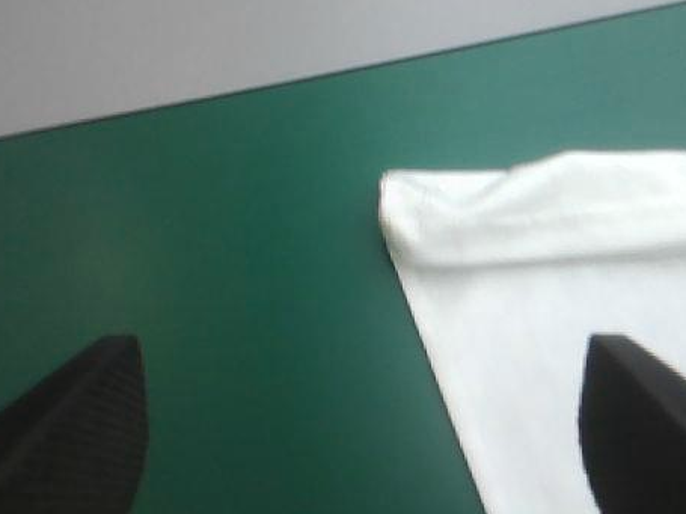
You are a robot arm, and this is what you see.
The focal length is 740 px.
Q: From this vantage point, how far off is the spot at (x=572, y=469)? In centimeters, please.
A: about 30.3 cm
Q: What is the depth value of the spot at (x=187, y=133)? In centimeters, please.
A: about 38.7 cm
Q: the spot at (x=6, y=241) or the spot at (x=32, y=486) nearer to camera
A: the spot at (x=32, y=486)
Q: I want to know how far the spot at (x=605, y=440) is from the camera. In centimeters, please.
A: about 11.0 cm
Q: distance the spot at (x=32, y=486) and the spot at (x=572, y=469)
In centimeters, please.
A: about 25.7 cm
